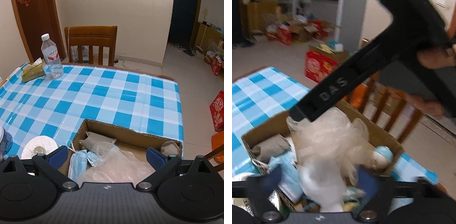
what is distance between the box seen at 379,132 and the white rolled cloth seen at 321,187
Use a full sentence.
Measured point to point, the box seen at 379,132 and the white rolled cloth seen at 321,187 are 19.6 centimetres apart.
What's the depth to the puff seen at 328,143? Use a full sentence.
From the viewpoint of this photo, the puff seen at 328,143 is 24.7 centimetres away.
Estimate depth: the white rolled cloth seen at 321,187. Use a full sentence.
The scene depth at the white rolled cloth seen at 321,187 is 21.2 centimetres.
